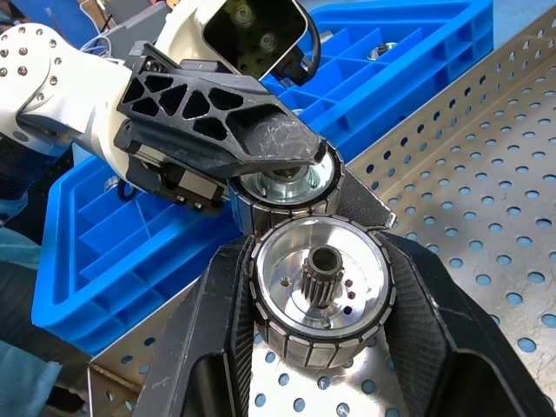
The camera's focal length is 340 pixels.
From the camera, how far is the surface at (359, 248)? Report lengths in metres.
Approx. 0.090 metres
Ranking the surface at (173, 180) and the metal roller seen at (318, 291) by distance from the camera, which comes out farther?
The surface at (173, 180)
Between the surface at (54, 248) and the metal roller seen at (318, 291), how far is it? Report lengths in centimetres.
Approx. 24.6 centimetres
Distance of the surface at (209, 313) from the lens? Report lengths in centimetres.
Approx. 6.7 centimetres
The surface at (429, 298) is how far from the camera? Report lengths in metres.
Approx. 0.067 metres
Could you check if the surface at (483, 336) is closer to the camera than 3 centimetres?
No
